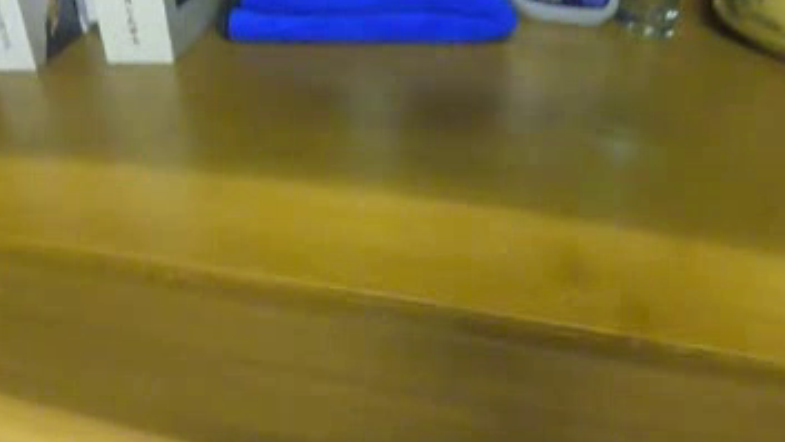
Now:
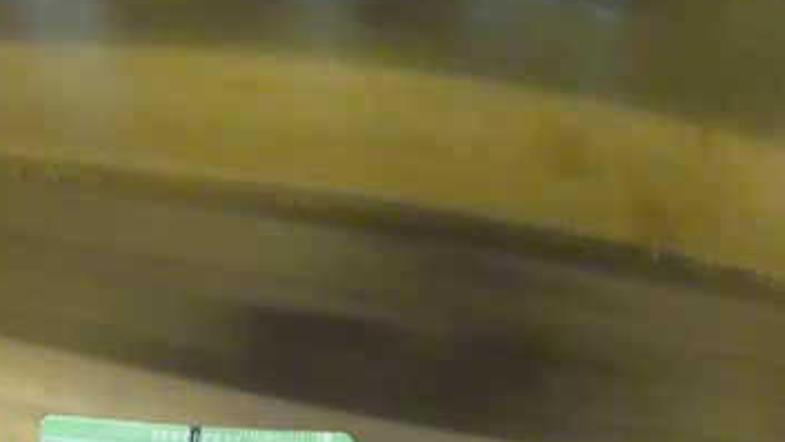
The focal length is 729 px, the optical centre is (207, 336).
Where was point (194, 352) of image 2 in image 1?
[260, 436]
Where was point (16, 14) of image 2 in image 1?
[111, 133]
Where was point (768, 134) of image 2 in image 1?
[746, 239]
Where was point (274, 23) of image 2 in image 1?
[342, 156]
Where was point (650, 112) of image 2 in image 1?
[644, 227]
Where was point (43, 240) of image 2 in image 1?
[129, 333]
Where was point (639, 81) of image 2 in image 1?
[637, 200]
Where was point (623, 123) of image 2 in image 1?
[621, 238]
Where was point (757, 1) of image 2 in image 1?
[753, 115]
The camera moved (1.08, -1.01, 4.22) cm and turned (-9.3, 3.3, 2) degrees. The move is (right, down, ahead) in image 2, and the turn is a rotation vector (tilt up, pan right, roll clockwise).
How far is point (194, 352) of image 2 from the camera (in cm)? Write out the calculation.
Same point in image 1: (260, 436)
Lens distortion: too large to triangulate
Depth by eye ≈ 26.2 cm
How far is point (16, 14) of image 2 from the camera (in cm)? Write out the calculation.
Same point in image 1: (111, 133)
Lens distortion: too large to triangulate
Depth by eye ≈ 20.7 cm
